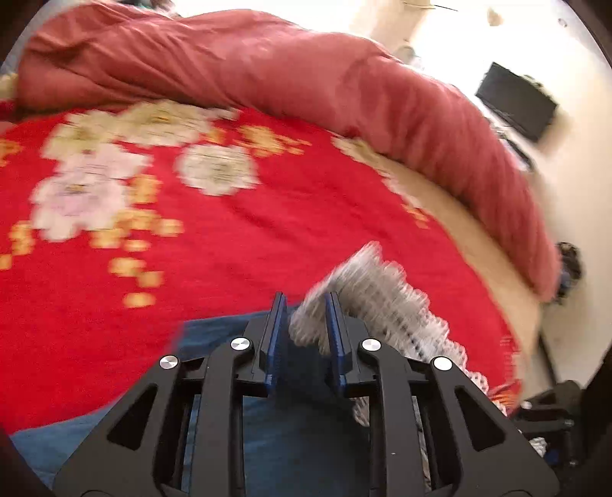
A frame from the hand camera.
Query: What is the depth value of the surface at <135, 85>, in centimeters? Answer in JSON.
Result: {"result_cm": 29.4}
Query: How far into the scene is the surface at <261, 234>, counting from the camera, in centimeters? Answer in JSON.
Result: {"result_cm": 24.0}
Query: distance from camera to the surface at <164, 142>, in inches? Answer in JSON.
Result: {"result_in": 10.5}
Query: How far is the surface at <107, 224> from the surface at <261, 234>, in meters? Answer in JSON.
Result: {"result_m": 0.161}
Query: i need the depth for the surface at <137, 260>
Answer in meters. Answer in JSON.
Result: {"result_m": 0.161}
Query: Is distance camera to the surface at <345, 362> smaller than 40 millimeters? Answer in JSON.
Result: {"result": false}
